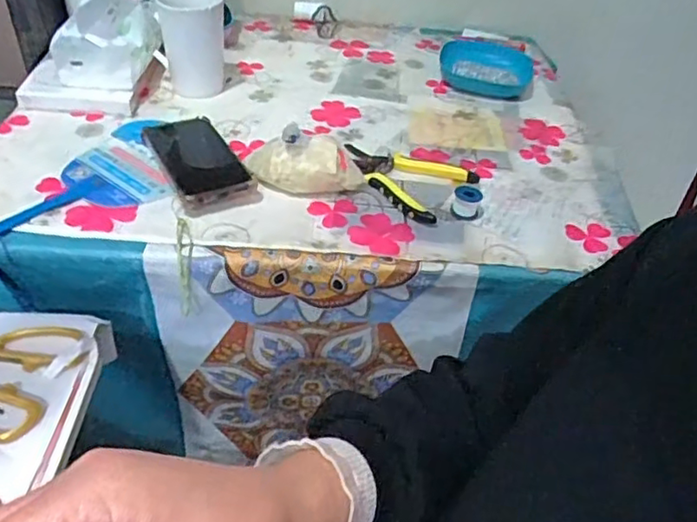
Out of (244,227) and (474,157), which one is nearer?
(244,227)

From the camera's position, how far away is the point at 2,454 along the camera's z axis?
1.495 feet

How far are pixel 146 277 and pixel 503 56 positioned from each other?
2.084ft

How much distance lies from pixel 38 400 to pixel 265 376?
0.875 ft

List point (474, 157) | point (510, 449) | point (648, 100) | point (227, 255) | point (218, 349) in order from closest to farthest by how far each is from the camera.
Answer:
point (510, 449) < point (227, 255) < point (218, 349) < point (474, 157) < point (648, 100)

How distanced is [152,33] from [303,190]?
0.335 metres

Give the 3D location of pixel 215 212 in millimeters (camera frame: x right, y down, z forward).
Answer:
(-135, -50, 639)

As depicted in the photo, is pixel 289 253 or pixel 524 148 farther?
pixel 524 148

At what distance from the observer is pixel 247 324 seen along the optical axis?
0.648 metres

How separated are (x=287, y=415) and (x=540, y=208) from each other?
0.389 metres

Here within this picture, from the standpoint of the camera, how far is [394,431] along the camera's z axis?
1.081 ft

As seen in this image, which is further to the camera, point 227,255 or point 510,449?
point 227,255

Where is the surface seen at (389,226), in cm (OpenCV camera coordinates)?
(4.3, -3.6, 63.6)

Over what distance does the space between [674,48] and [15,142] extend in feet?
4.821

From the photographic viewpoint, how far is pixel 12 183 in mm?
646

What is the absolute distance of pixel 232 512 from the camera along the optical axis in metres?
0.242

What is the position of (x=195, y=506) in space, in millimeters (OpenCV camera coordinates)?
(-56, 91, 235)

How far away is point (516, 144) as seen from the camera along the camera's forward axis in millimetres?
793

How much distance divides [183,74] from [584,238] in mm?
537

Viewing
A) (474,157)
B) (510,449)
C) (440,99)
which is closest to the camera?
(510,449)

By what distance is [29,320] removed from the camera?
1.806ft

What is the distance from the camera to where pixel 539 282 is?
2.019 ft

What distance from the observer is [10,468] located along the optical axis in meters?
0.452
